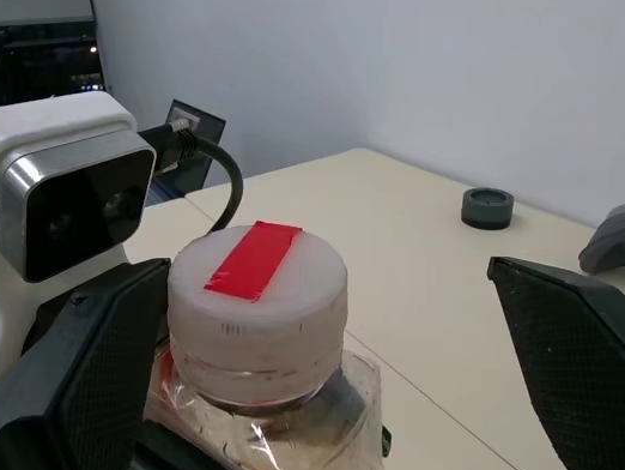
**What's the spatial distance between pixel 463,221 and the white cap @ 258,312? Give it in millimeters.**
approx. 587 millimeters

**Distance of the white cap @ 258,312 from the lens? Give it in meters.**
approx. 0.091 meters

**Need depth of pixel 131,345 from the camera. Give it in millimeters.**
approx. 77 millimeters

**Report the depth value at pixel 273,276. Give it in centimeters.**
approx. 10.2 centimeters

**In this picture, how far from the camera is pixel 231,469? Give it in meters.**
approx. 0.117 meters

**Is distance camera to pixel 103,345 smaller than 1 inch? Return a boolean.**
false

